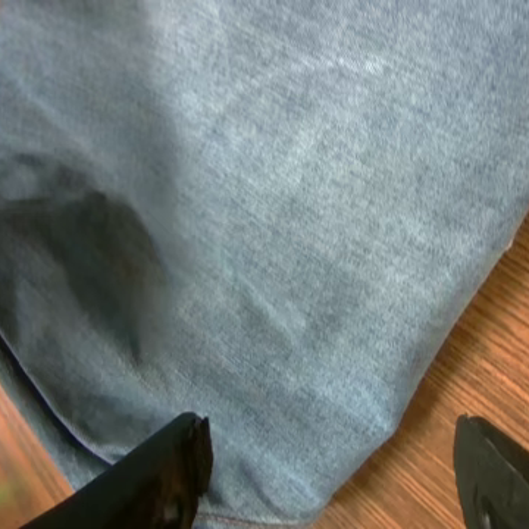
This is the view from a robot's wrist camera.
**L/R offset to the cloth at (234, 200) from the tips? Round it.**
4 centimeters left.

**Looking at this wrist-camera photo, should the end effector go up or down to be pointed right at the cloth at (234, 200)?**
Up.

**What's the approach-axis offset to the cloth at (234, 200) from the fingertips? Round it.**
12 centimeters.

